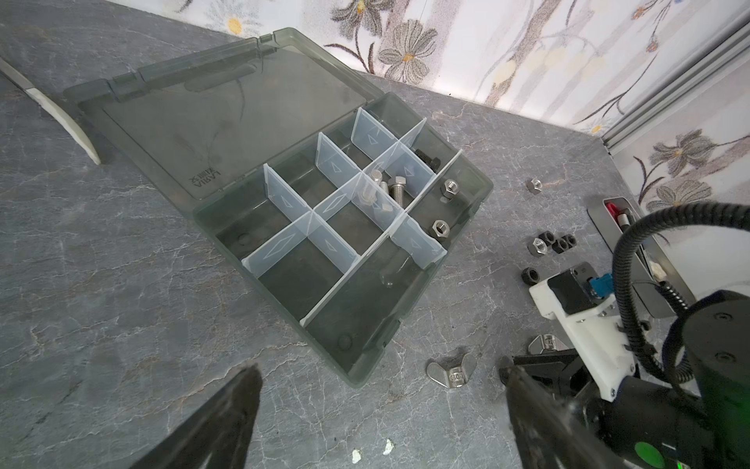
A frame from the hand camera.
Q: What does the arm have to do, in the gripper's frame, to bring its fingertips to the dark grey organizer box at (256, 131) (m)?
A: left: 0.156 / up: 0.046 / forward: 0.288
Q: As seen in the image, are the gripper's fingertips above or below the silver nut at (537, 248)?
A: below
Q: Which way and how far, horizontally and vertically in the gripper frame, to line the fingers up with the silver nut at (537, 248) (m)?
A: right: 0.234 / down: 0.109
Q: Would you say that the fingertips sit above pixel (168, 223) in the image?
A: no
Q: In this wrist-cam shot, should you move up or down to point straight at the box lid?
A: up
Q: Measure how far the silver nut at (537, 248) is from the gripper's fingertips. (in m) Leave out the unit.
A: 0.377
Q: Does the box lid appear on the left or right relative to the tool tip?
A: left
